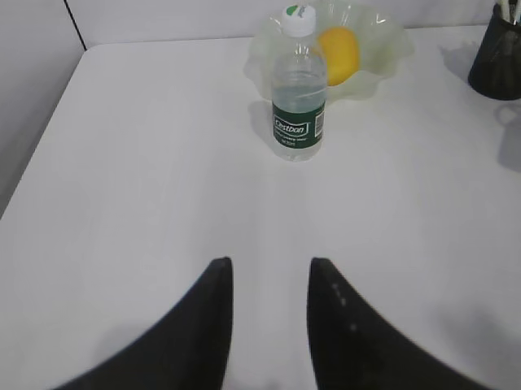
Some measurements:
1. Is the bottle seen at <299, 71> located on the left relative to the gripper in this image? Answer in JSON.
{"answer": false}
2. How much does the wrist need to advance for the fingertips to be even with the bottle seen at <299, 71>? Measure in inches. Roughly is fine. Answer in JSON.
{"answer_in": 12}
